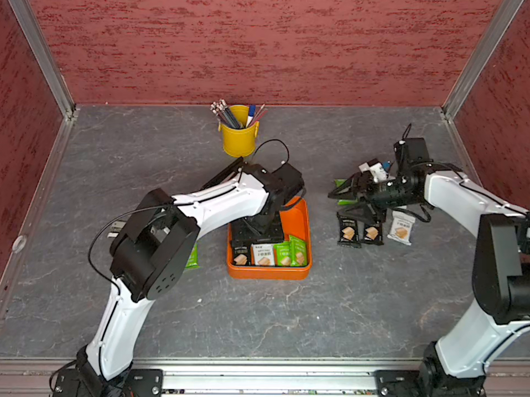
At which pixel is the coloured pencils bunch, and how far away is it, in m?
(219, 108), 0.991 m
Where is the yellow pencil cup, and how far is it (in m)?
(238, 141), 1.074 m
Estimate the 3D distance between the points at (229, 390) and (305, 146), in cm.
63.6
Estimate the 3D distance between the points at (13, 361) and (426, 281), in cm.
88.9
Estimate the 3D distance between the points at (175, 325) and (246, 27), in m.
0.735
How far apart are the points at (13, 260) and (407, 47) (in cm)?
115.5
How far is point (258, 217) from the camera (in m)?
0.763
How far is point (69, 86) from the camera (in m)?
1.213
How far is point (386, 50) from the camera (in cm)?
111.0
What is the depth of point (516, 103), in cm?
98.4
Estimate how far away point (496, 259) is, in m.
0.491
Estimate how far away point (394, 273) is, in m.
0.913
